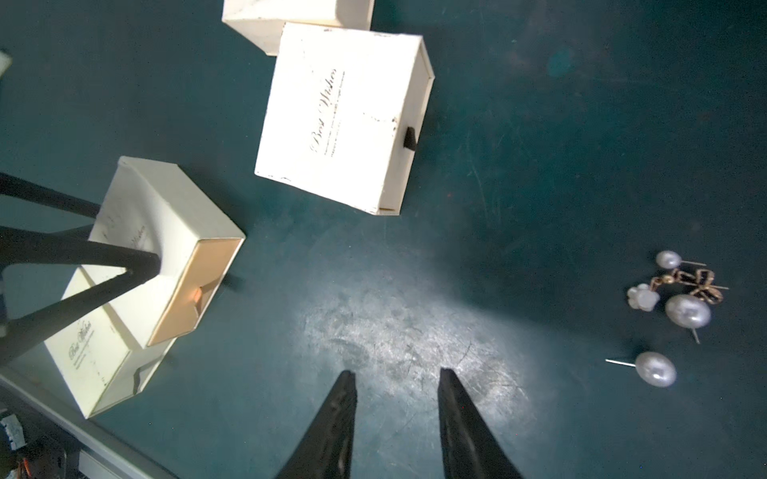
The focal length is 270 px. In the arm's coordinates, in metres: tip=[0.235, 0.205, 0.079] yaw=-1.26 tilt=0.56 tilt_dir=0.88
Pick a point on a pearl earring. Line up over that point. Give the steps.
Pearl earring: pixel (656, 370)
Spot straight below the gripper: (424, 327)
Error right in the image ~ 0.109 m
Error up in the image ~ -0.005 m
Image right, in the arm's axes = (cos(yaw), sin(yaw)) = (cos(-1.26), sin(-1.26)) = (0.306, -0.952)
Image up, in the arm's axes = (-sin(yaw), cos(yaw)) = (0.952, 0.306)
Move = error right * image right + error up * image up = 0.109 * (0.306, -0.952) + (-0.005) * (0.952, 0.306) = (0.029, -0.105) m
New position = tip + move = (0.235, 0.205) + (0.029, -0.105) = (0.264, 0.100) m
Distance to move = sqrt(0.029**2 + (-0.105)**2) = 0.109 m
Lined up to begin with (within 0.02 m)? 0.109 >= 0.02, so no
